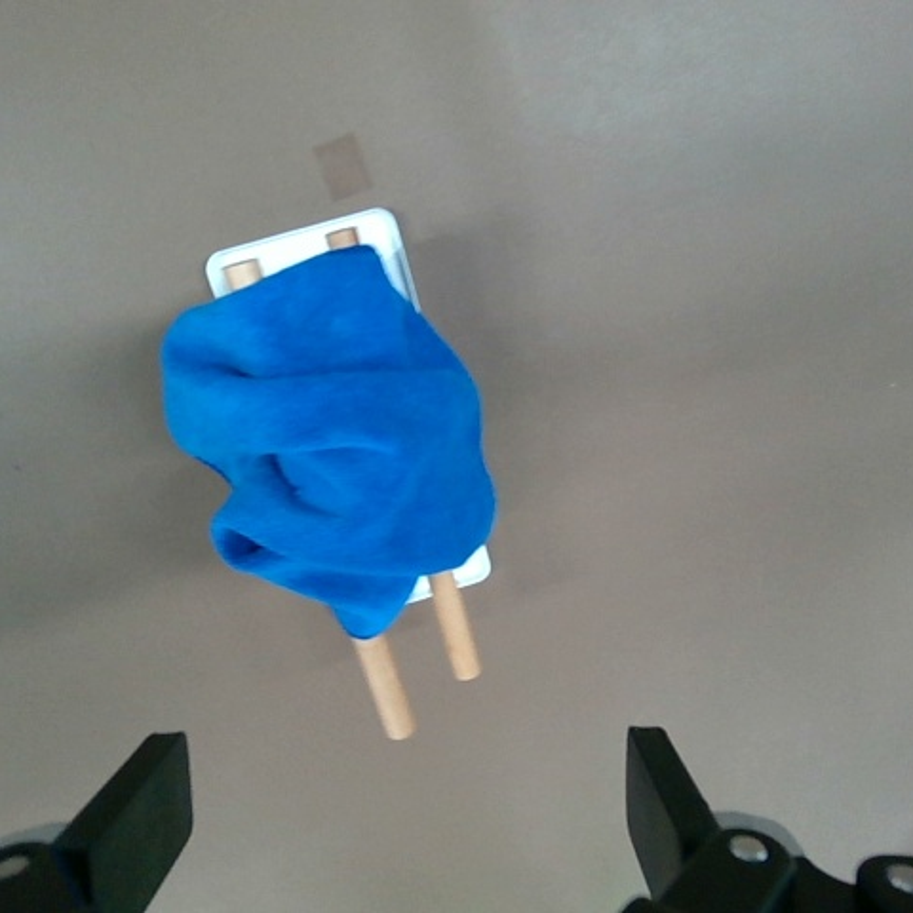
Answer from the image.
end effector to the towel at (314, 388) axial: 13 centimeters
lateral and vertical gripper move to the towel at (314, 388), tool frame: left: 5 centimeters, up: 8 centimeters
